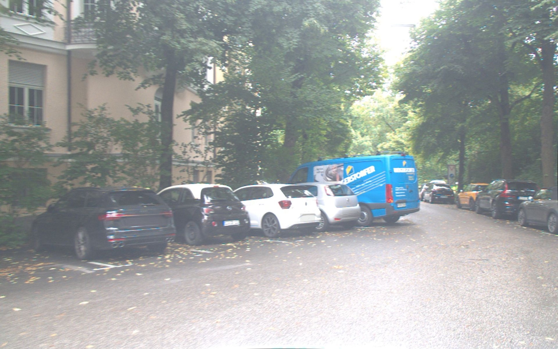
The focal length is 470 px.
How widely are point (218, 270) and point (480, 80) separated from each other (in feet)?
83.5

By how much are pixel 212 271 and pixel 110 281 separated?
161 cm

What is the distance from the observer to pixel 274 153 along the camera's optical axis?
21893 mm

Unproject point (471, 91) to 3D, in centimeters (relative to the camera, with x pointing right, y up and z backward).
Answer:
(1263, 512, -3155)

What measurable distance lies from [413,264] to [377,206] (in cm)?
686

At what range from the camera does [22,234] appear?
40.2 ft

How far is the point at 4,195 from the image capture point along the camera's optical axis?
11.5 metres

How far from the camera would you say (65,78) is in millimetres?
18784

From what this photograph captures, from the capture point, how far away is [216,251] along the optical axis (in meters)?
10.3

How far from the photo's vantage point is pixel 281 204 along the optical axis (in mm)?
12671

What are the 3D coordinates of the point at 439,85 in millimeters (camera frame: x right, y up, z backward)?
(9350, 4881, -28059)

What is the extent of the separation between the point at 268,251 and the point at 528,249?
587 cm

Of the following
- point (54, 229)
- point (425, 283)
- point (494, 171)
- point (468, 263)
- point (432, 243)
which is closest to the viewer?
point (425, 283)

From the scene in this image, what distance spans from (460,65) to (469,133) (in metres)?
11.8

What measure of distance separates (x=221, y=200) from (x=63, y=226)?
3558 mm

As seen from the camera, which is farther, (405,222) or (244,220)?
(405,222)

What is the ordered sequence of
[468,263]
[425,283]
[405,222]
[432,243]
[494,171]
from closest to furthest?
[425,283] < [468,263] < [432,243] < [405,222] < [494,171]

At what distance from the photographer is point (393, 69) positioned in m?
33.2

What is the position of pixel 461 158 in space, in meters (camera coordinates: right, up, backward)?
(15.11, 1.03, -39.86)

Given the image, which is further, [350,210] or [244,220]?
[350,210]

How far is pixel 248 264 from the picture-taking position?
27.4ft

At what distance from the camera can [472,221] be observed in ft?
59.4

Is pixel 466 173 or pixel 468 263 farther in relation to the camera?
pixel 466 173
